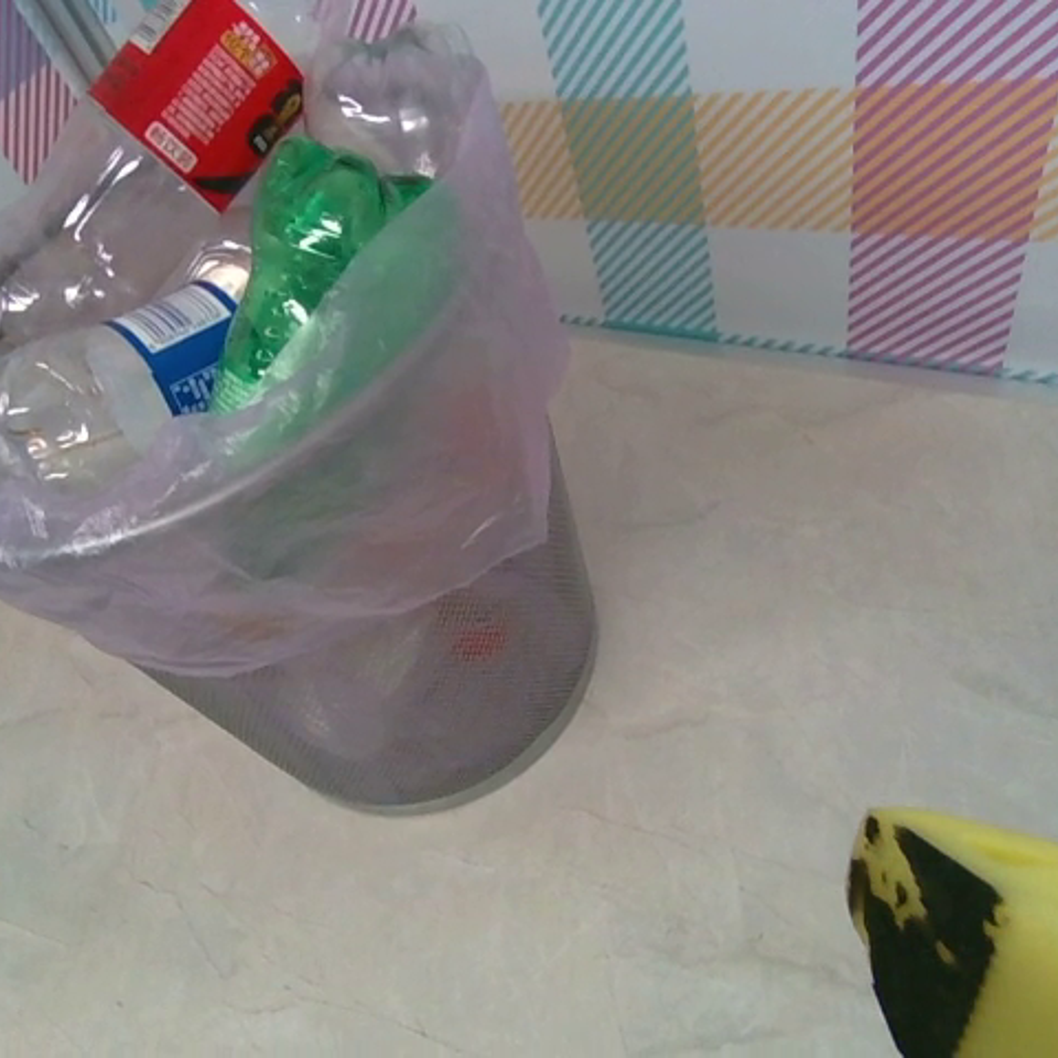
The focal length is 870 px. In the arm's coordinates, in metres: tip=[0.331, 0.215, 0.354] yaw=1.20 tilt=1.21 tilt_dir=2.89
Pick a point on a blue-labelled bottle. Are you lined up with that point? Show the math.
Blue-labelled bottle: at (126, 375)
Going straight down, the gripper lands: below the picture
Offset right in the picture ≈ -0.113 m
Offset up in the picture ≈ 0.192 m
Picture right, in the arm's axes = (cos(yaw), sin(yaw)) = (cos(1.20), sin(1.20)) = (0.362, 0.932)
Picture up, in the arm's axes = (-sin(yaw), cos(yaw)) = (-0.932, 0.362)
Move = offset right * picture right + offset up * picture up = -0.113 * (0.362, 0.932) + 0.192 * (-0.932, 0.362) = (-0.220, -0.036) m
Goal = tip + move = (0.331, 0.215) + (-0.220, -0.036) = (0.111, 0.179) m
Length of the move = sqrt((-0.220)^2 + (-0.036)^2) = 0.223 m
Lined up (within 0.02 m)? 0.223 >= 0.02, so no
